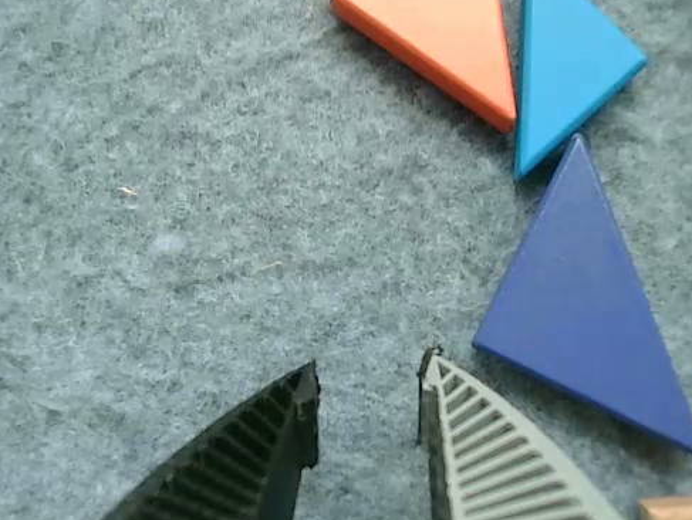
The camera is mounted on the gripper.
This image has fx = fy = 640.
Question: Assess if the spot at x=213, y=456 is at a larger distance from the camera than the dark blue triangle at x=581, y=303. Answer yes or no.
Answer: No.

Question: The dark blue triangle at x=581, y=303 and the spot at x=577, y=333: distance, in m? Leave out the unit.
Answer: 0.006

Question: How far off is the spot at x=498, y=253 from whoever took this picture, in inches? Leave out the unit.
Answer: 5.4

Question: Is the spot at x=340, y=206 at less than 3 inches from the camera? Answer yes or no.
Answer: No.

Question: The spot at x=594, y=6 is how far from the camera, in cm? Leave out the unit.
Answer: 13.1

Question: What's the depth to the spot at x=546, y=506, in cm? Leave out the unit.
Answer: 8.5

